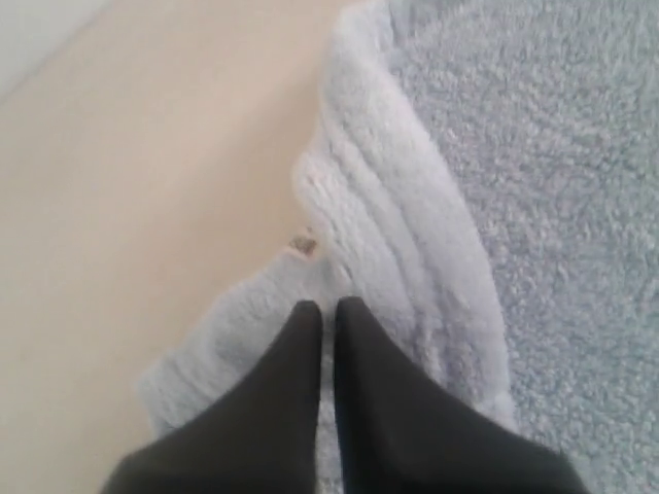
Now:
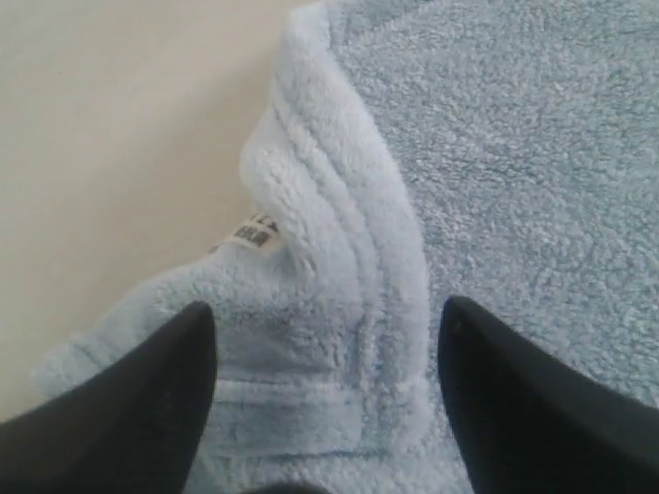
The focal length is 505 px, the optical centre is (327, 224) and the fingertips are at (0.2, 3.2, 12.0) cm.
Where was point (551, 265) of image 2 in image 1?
[657, 275]
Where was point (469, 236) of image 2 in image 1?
[559, 243]
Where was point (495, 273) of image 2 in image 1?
[592, 286]
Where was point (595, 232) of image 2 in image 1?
out of view
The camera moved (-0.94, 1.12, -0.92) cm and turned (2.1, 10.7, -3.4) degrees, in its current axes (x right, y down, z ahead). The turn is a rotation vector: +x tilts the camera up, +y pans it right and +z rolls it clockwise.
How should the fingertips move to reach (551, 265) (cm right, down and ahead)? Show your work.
Match in image 1: (657, 275)
Lens distortion: small
Corrected for the turn = (657, 275) rotated by (-2.1, -10.7, 3.4) degrees = (533, 303)
Shift in y = 303 - 265 = 38 px
Pixels from centre = 303 - 224 = 79 px
Depth = (focal length * move down - pixels from centre * move ahead) / shift = (505 * 1.12 - 79 * (-0.92)) / 38 = (565.6 - (-72.68)) / 38 = 638.28 / 38 = 16.8 cm
Right of the camera = (x - centre x) * depth / focal length = (551 - 327) * 16.8 / 505 = 7.5 cm
Down from the camera = (y - centre y) * depth / focal length = (265 - 224) * 16.8 / 505 = 1.4 cm
From the fingertips = (right, down, depth) - fingertips = (7.5, 1.4, 16.8) - (0.2, 3.2, 12.0) = (7.3, -1.8, 4.8) cm
Is that point where the fingertips would close? no
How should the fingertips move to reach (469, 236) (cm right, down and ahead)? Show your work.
Match in image 1: (559, 243)
Lens distortion: small
Corrected for the turn = (559, 243) rotated by (-2.1, -10.7, 3.4) degrees = (451, 270)
Shift in y = 270 - 236 = 34 px
Pixels from centre = 270 - 224 = 46 px
Depth = (focal length * move down - pixels from centre * move ahead) / shift = (505 * 1.12 - 46 * (-0.92)) / 34 = (565.6 - (-42.32)) / 34 = 607.92 / 34 = 17.9 cm
Right of the camera = (x - centre x) * depth / focal length = (469 - 327) * 17.9 / 505 = 5.0 cm
Down from the camera = (y - centre y) * depth / focal length = (236 - 224) * 17.9 / 505 = 0.4 cm
From the fingertips = (right, down, depth) - fingertips = (5.0, 0.4, 17.9) - (0.2, 3.2, 12.0) = (4.8, -2.8, 5.9) cm
Is that point where the fingertips would close? no
